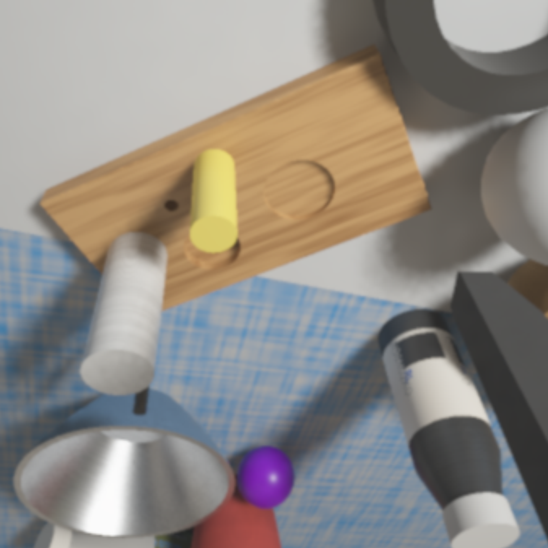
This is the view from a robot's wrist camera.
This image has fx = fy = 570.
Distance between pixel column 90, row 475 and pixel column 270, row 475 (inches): 4.6 inches
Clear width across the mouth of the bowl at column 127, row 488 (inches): 4.7 inches
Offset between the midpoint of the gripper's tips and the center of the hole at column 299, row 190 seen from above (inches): 2.7 inches
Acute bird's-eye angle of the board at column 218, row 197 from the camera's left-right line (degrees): 24 degrees
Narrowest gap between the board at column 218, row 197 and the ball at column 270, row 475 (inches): 5.8 inches
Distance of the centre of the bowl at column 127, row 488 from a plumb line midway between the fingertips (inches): 9.8 inches
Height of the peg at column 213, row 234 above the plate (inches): 1.9 inches
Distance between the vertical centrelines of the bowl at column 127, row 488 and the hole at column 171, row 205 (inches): 7.1 inches
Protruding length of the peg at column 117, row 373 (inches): 2.8 inches
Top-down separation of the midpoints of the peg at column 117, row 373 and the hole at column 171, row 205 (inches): 1.3 inches
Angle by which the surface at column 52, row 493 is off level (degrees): 59 degrees
